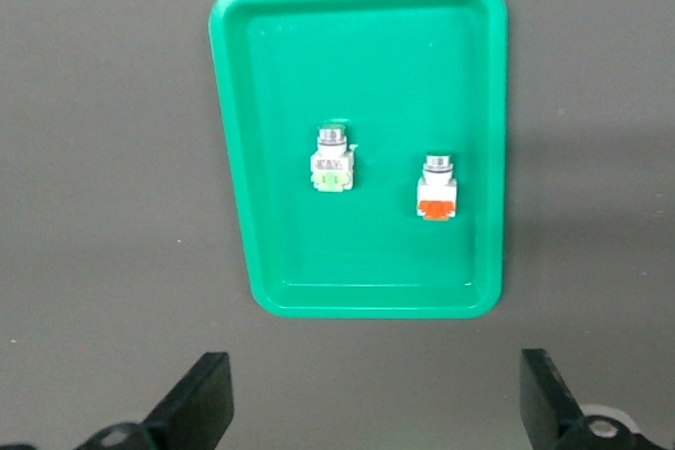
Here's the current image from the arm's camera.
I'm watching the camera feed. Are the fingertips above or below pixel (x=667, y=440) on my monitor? above
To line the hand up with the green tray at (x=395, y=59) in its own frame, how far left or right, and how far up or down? left by 0.003 m, up by 0.163 m
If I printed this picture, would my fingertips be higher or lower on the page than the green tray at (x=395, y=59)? lower
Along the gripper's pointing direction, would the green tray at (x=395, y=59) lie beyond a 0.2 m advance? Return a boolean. true
